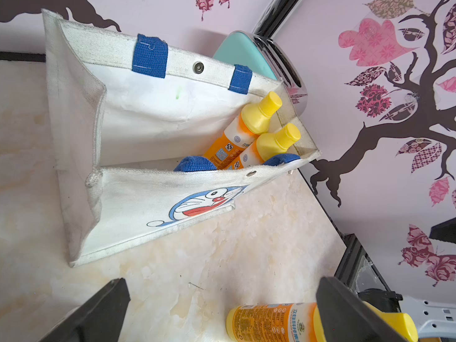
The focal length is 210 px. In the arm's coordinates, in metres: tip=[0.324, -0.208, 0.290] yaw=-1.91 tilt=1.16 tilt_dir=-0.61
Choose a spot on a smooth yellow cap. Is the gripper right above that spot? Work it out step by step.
Smooth yellow cap: at (256, 113)
Spot straight below the gripper: (117, 317)
Gap right in the image: about 0.105 m
Gap up in the image: about 0.247 m
Image right, in the arm's axes = (cos(yaw), sin(yaw)) = (cos(-1.91), sin(-1.91)) = (-0.333, -0.943)
Image up, in the arm's axes = (-sin(yaw), cos(yaw)) = (0.943, -0.333)
Move = gap right * image right + gap up * image up = 0.105 * (-0.333, -0.943) + 0.247 * (0.943, -0.333) = (0.198, -0.181) m
New position = tip + move = (0.324, -0.208) + (0.198, -0.181) = (0.522, -0.389) m
Length of the move = sqrt(0.198^2 + (-0.181)^2) = 0.268 m
Lined up (within 0.02 m)? 0.268 >= 0.02, so no
